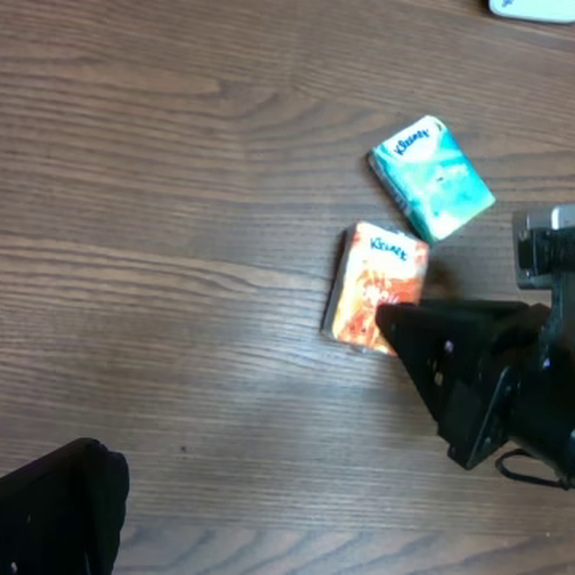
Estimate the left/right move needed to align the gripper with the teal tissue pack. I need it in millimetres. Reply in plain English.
My estimate is 36 millimetres right.

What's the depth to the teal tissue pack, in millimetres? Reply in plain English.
The camera is 337 millimetres from the teal tissue pack.

